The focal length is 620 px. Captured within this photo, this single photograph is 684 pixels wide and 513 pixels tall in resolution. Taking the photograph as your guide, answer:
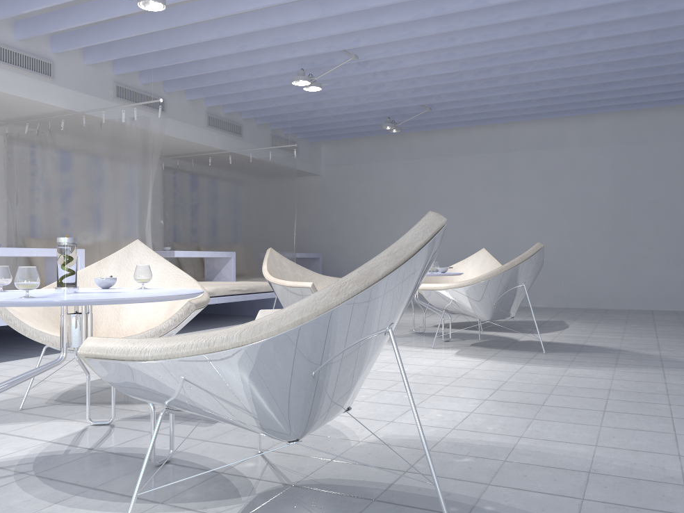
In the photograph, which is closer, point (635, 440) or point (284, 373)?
point (284, 373)

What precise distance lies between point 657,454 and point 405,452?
822 millimetres

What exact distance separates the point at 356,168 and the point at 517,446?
7.72 m

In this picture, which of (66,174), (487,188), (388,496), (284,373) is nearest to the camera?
(284,373)

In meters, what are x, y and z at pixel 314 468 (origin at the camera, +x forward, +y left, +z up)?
(1.90, 0.08, -0.65)

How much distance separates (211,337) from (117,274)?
219 cm

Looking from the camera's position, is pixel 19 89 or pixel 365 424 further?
pixel 19 89

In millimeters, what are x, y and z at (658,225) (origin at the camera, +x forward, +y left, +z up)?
(7726, -3970, 388)

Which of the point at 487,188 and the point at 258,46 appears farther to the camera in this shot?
the point at 487,188

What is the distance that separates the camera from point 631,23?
16.2ft

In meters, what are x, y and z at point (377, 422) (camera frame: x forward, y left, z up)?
(2.43, -0.14, -0.65)

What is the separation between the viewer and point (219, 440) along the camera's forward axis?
220 centimetres

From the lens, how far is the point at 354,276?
4.37ft

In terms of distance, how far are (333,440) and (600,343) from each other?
10.4 ft

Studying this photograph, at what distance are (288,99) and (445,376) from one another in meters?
4.65

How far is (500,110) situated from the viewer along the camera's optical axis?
746cm

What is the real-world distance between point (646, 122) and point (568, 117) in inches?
37.5

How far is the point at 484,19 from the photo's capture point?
187 inches

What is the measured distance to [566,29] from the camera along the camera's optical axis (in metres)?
5.14

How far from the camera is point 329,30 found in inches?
194

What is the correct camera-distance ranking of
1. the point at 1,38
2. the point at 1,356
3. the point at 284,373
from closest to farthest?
1. the point at 284,373
2. the point at 1,356
3. the point at 1,38

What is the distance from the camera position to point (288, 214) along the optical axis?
23.3 ft

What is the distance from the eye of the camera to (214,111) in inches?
290
